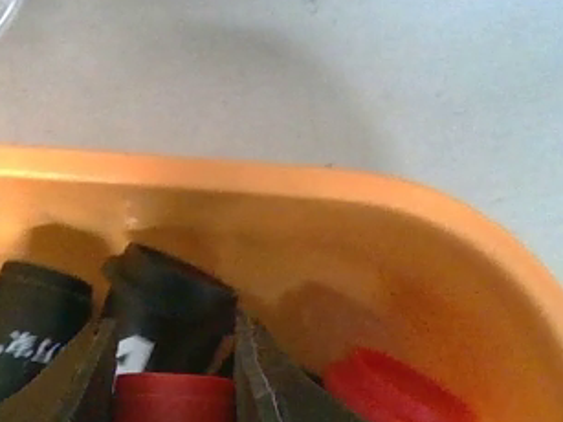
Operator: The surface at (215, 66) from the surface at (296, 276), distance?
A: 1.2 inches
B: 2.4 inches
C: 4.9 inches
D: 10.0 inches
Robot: B
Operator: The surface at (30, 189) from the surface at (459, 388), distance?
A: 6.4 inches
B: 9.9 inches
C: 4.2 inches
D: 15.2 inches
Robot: C
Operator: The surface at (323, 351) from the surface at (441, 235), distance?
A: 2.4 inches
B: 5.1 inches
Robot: A
